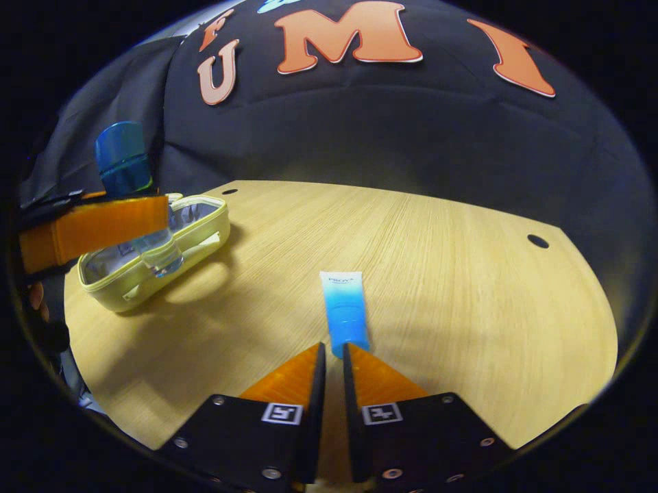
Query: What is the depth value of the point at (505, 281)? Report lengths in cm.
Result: 23.4
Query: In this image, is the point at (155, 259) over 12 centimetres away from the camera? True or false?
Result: true
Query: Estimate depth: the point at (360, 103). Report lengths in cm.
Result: 39.3
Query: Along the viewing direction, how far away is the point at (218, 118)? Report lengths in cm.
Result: 56.5
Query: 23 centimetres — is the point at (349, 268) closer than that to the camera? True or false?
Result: false
